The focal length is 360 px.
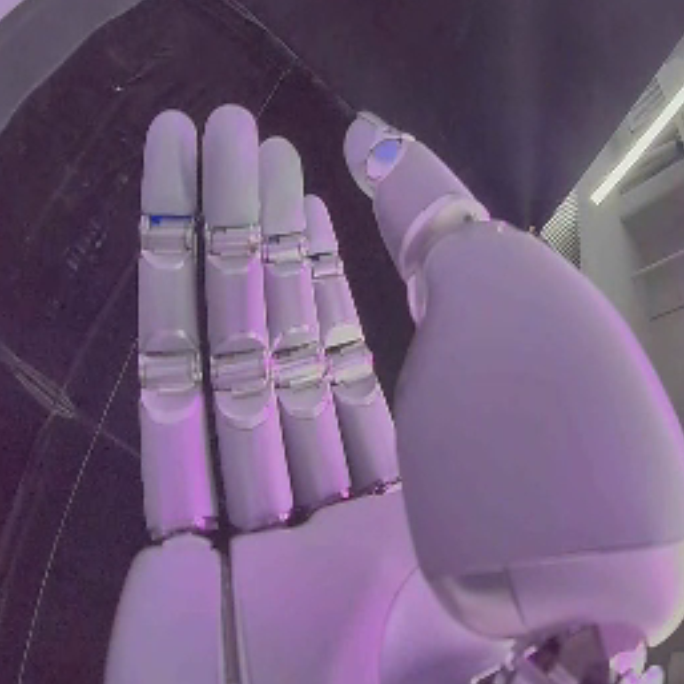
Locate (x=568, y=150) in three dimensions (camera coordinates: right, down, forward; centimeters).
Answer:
(78.7, -53.5, 102.2)

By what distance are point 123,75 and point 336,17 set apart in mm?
563

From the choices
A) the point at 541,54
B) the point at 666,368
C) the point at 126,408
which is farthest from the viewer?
the point at 666,368

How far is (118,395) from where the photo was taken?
0.651 m

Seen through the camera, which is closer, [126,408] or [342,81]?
[126,408]

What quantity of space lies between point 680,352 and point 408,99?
7.503 ft

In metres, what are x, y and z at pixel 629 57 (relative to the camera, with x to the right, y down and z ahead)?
(0.925, -0.744, 0.770)

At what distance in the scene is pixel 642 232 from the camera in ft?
7.021

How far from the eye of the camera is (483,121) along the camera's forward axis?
98.4 cm

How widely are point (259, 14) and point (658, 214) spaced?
2.982m

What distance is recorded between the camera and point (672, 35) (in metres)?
0.676

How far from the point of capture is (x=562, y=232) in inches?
65.31

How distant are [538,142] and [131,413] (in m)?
1.306

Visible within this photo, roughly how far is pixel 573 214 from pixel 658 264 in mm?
969

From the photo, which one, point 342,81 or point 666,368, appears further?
point 666,368

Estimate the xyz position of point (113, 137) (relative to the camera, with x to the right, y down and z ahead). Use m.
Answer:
(-0.525, -0.335, 0.675)

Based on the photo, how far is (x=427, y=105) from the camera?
965mm

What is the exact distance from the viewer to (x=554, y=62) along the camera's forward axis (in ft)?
2.734

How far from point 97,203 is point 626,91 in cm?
157.2

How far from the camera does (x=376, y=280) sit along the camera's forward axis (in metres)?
0.910

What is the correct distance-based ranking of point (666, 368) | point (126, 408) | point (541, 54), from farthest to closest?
point (666, 368) > point (541, 54) > point (126, 408)

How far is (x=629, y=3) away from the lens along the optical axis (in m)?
0.656

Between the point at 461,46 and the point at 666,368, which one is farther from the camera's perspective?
the point at 666,368
